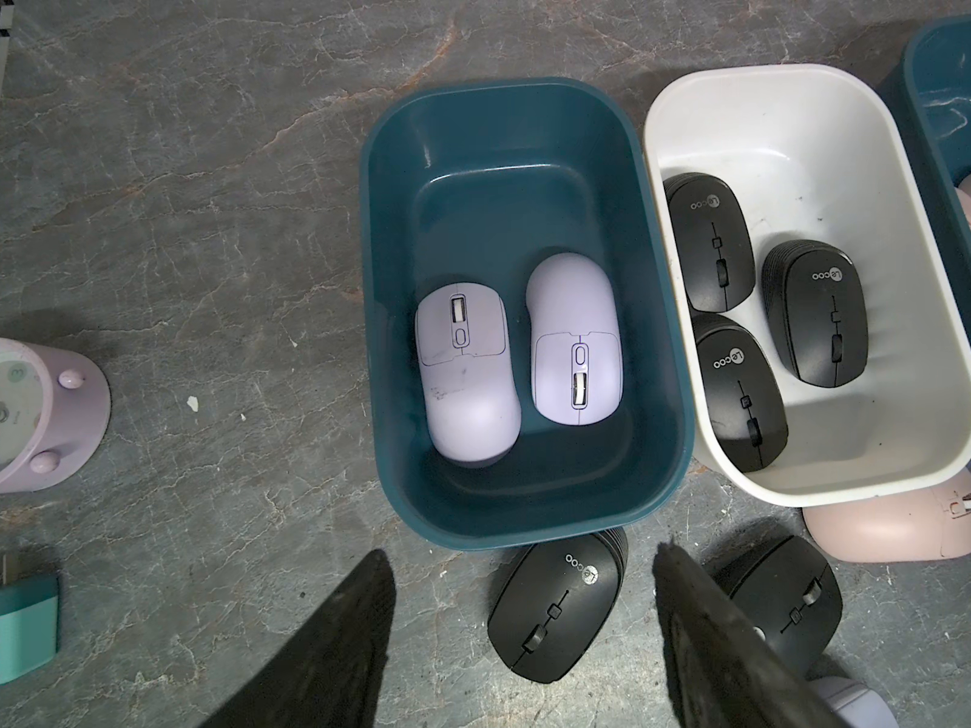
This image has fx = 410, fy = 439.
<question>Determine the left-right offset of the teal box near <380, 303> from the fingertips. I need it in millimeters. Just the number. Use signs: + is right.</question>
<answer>-81</answer>
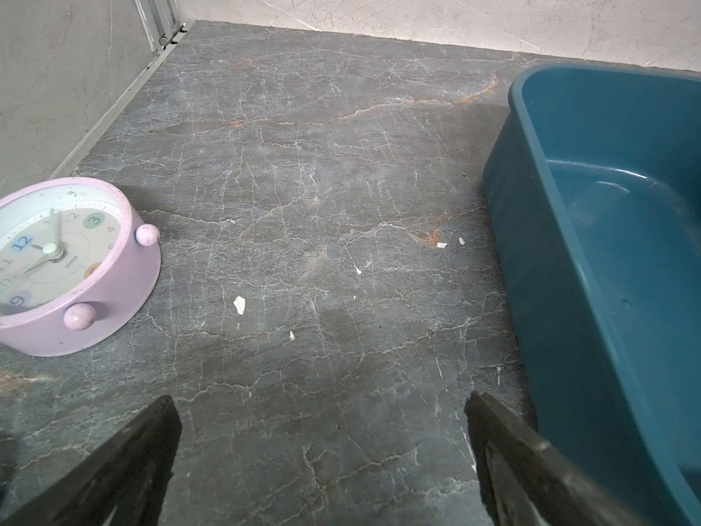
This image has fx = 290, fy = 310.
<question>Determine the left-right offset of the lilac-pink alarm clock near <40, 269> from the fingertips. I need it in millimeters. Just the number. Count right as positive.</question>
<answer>-141</answer>
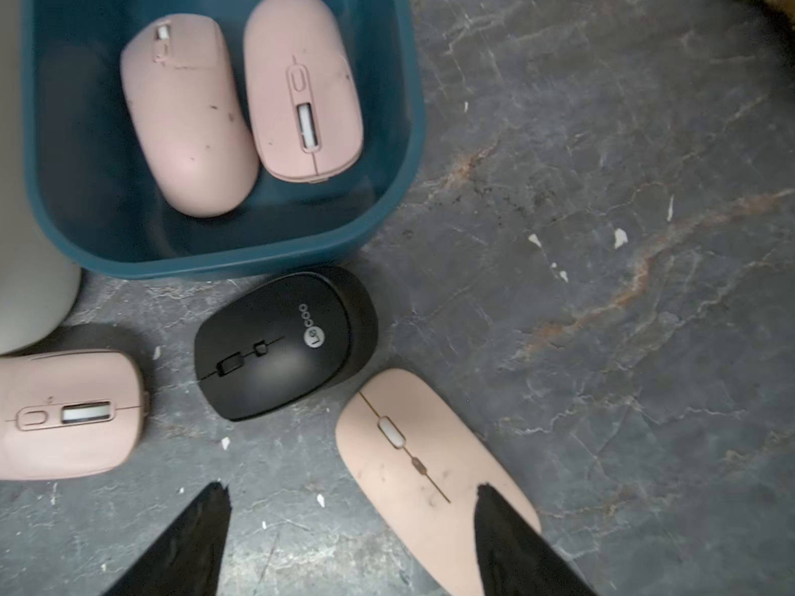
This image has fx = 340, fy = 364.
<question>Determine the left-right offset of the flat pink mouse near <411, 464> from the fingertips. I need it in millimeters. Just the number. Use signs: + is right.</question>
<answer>26</answer>
